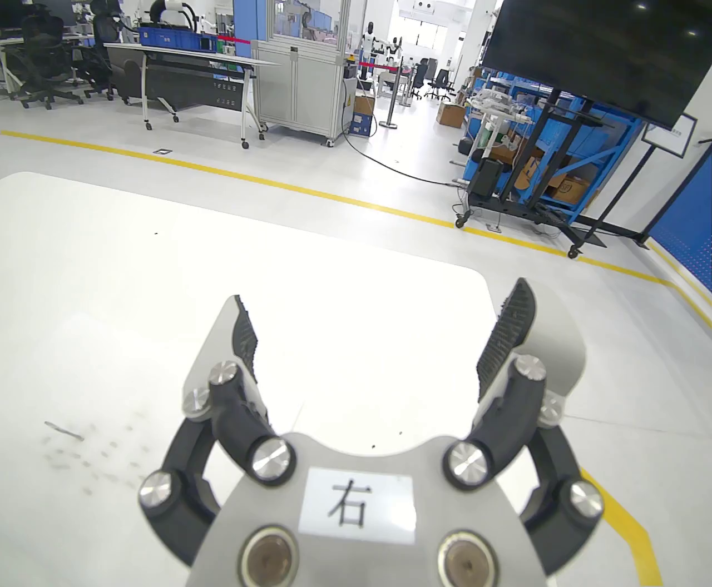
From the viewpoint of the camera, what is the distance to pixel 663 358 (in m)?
1.43

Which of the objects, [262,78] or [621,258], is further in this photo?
[262,78]

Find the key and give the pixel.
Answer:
(63, 430)

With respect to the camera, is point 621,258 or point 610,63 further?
point 621,258

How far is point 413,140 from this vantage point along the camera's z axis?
3.85 metres

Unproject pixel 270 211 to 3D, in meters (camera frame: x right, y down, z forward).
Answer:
(-0.681, -0.489, 1.905)

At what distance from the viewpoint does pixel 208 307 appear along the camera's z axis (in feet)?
1.16

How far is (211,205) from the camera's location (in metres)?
1.82

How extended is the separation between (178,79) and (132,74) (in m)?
0.80

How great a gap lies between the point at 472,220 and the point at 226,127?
296.5cm

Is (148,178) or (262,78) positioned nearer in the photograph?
(148,178)

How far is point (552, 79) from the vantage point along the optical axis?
1.58 m

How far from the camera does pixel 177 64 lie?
2366 millimetres

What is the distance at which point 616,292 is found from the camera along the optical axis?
1.83 meters

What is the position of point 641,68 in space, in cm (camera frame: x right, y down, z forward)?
(166.8, -128.1, 147.0)

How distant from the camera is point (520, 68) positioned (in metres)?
1.58

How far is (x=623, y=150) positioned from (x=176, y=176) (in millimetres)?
3751

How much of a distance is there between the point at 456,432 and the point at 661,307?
2490 millimetres
